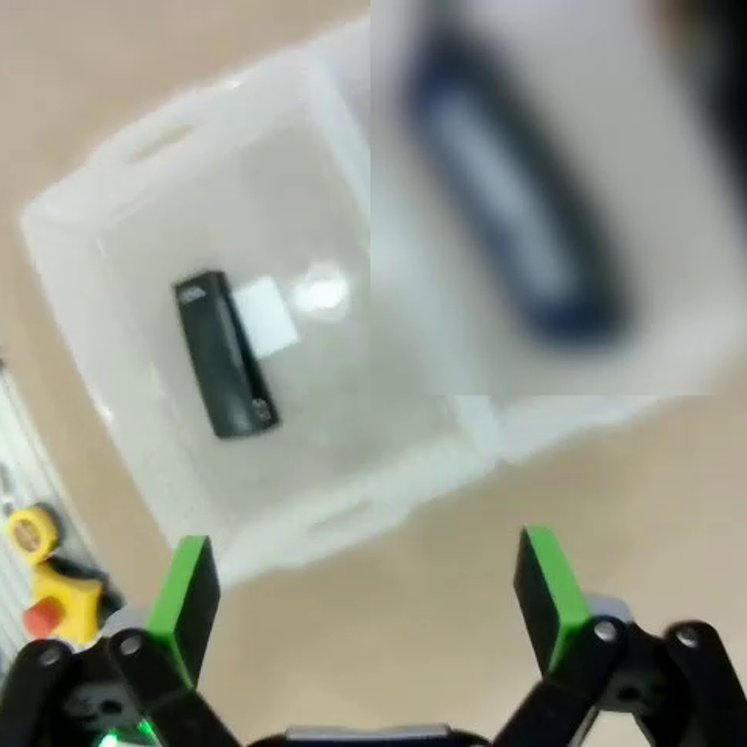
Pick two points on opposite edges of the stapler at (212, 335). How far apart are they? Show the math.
True size ≈ 11.2 cm
Edge pixels: (191, 278), (250, 435)
Apparent size = √((250 − 191)² + (435 − 278)²) = 168 px
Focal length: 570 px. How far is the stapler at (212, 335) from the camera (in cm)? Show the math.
Depth = focal length × true size ÷ apparent size = 570 × 11.2 ÷ 168 = 38.0 cm
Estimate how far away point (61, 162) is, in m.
0.39
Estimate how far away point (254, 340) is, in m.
0.40
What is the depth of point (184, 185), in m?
0.38
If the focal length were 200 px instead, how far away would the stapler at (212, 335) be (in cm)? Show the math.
Depth = focal length × true size ÷ apparent size = 200 × 11.2 ÷ 168 = 13.3 cm
